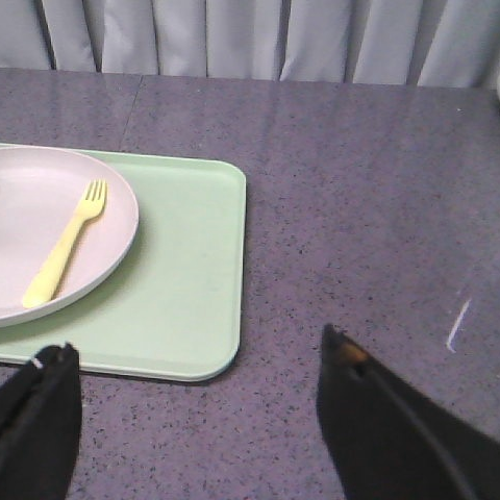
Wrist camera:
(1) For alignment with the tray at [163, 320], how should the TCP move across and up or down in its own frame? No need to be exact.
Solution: 2 cm left, 12 cm down
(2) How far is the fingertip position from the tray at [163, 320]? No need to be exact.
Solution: ~27 cm
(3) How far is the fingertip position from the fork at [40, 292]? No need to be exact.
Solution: ~30 cm
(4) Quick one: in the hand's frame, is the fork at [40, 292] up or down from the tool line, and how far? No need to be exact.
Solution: 10 cm down
